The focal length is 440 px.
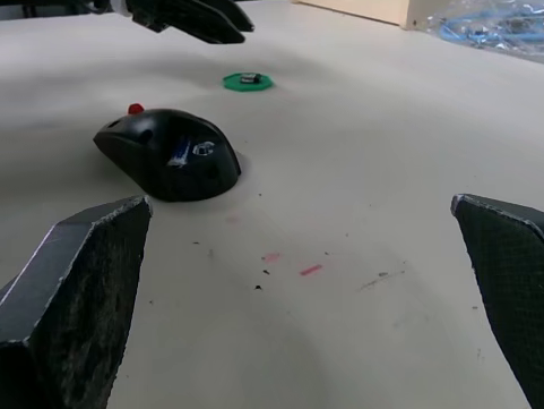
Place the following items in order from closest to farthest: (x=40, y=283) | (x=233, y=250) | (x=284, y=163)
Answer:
1. (x=40, y=283)
2. (x=233, y=250)
3. (x=284, y=163)

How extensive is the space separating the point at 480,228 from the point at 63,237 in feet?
0.263

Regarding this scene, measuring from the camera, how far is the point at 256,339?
6.64 inches

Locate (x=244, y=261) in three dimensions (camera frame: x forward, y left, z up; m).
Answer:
(0.208, 0.013, -0.026)

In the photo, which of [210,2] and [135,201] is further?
[210,2]

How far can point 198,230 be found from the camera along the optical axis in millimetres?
228

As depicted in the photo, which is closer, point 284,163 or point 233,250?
point 233,250

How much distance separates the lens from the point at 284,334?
0.171m

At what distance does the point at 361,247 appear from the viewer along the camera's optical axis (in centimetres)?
21.8

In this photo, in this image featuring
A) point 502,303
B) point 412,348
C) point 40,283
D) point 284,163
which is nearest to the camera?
point 40,283

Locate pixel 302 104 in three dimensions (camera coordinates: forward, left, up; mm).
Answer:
(390, -27, 88)

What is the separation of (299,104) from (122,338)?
0.332 metres

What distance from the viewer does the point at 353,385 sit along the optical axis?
0.500 ft

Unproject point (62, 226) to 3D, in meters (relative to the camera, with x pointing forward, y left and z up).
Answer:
(0.072, 0.035, -0.004)

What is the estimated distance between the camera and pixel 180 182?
24.4 centimetres

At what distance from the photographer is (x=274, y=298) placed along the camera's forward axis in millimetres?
188

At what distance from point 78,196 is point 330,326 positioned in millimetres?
165

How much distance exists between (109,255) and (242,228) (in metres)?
0.154

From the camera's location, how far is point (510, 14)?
58.9 centimetres

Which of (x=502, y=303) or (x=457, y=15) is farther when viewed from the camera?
(x=457, y=15)

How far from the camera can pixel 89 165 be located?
286mm

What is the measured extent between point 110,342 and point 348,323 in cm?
11.8

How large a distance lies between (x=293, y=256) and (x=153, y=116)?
0.127 m
